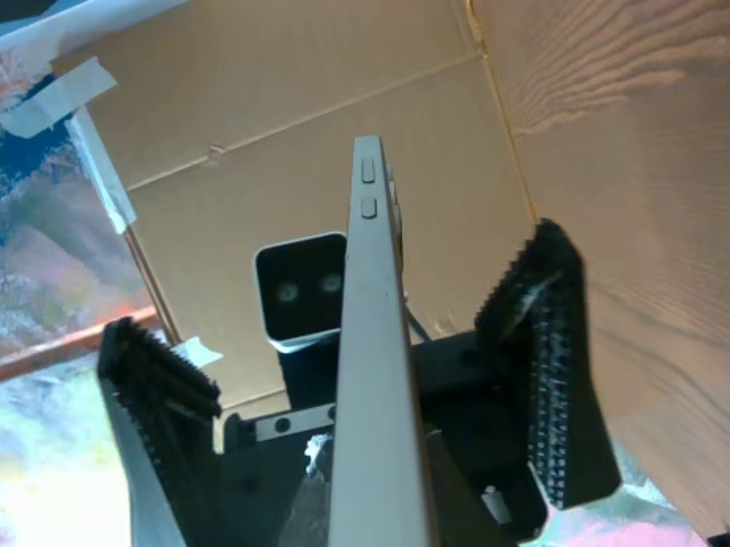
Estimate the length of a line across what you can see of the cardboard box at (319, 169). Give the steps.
Physical span ≈ 59.6 cm
Edge pixels: (134, 248), (494, 95)
Apparent span = √((494 − 134)² + (248 − 95)²) = 391 px
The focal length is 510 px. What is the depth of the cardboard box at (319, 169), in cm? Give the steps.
Depth = focal length × physical span / apparent span = 510 × 59.6 / 391 = 77.7 cm
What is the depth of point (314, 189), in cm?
77.3
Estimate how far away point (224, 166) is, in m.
0.776
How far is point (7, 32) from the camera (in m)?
0.765
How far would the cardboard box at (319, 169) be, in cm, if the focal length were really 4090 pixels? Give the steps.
Depth = focal length × physical span / apparent span = 4090 × 59.6 / 391 = 623.4 cm
